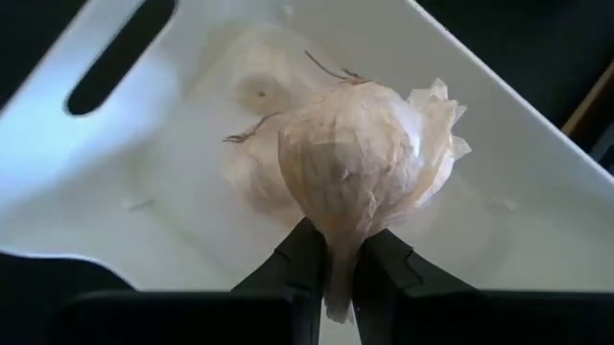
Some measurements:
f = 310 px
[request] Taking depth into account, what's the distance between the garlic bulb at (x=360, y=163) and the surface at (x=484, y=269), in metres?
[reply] 0.135 m
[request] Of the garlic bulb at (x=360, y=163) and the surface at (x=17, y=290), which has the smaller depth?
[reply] The garlic bulb at (x=360, y=163)
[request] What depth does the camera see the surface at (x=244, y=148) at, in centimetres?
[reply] 16.6 cm
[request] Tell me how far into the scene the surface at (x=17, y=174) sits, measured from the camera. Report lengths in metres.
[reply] 0.181 m
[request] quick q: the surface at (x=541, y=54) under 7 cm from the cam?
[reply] No
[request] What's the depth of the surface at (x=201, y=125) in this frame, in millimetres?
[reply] 171 mm
